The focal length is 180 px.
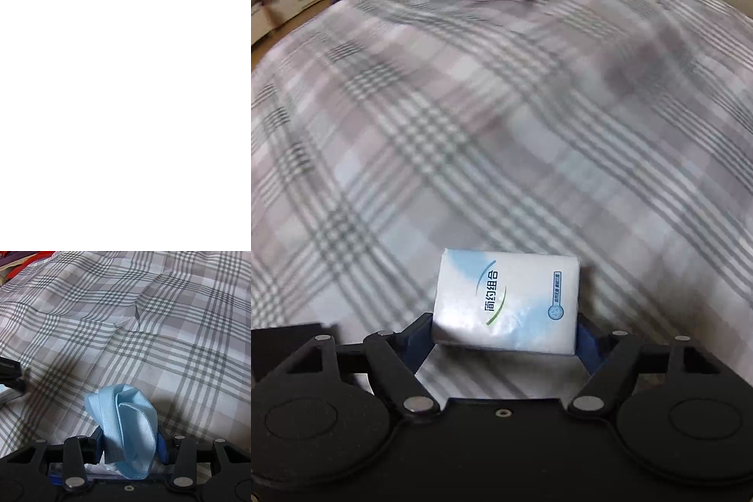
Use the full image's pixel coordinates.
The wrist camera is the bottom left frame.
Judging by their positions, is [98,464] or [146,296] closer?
[98,464]

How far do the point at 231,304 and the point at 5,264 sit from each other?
2.01 metres

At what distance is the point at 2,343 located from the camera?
31.5 cm

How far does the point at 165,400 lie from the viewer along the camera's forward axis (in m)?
0.20

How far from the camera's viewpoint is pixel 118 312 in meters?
0.29

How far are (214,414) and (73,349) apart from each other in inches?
8.39

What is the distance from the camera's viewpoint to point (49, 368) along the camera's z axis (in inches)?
10.42

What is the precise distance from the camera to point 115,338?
0.26 meters

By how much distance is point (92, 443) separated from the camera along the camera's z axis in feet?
0.33

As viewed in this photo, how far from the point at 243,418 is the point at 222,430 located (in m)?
0.03

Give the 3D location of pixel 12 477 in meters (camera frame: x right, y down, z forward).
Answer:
(-0.041, 0.036, 0.050)

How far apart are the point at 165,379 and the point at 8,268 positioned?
2280mm

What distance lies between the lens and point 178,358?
0.714ft

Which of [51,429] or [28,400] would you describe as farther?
[28,400]

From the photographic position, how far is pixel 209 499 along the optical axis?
0.140 ft

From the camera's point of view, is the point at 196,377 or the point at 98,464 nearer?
the point at 98,464

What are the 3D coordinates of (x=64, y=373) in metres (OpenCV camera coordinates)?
(-0.085, -0.004, 0.251)
